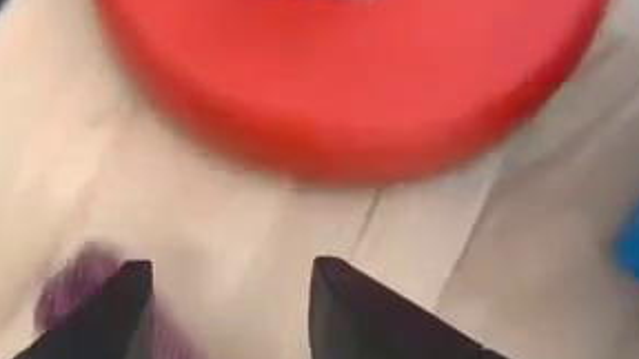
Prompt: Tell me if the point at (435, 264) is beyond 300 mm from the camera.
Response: No

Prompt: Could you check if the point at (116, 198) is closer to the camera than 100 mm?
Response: No

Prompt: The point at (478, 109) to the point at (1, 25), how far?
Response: I'd say 134 mm.

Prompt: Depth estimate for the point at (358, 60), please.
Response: It's 183 mm away.

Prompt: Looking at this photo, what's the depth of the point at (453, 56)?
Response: I'd estimate 186 mm.

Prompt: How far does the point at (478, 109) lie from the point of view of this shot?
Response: I'd say 185 mm.

